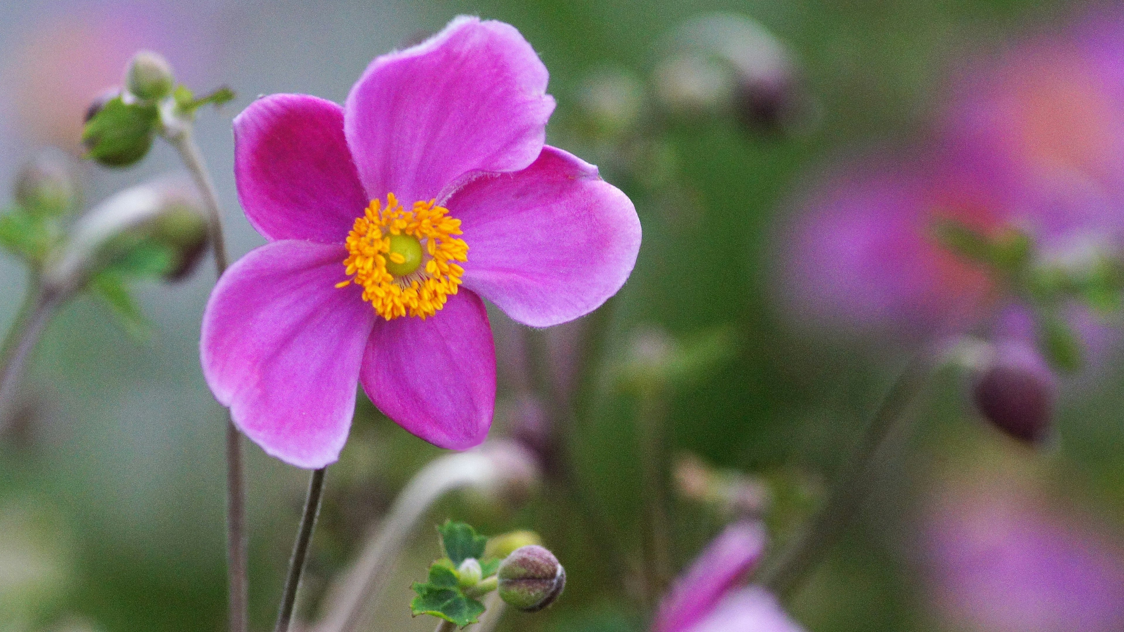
Query: please estimate depth for the pink anemone flower at pixel x=404, y=246
I need it in mm.
Result: 234 millimeters.
Query: What's the camera's distance to the pink petal at pixel x=288, y=349, in mm?
Result: 222 millimeters.
Query: In the actual world, the yellow stamen ring at pixel x=405, y=258 is how far from the pink anemone flower at pixel x=404, y=246, in mm?
Result: 4 millimeters.
Query: If I drew a straight line from point x=472, y=61 to the pink petal at pixel x=288, y=349, how long would it be, in mm?
Result: 45 millimeters.
Query: the yellow stamen ring further than 370 millimeters from cam
Write 1 for yes and 0 for no.
Result: 0
Query: distance from camera to point x=261, y=356, in mm?
Result: 217 millimeters.
Query: How far away from the viewer does point x=578, y=243 sit, in mm?
Result: 228 millimeters.
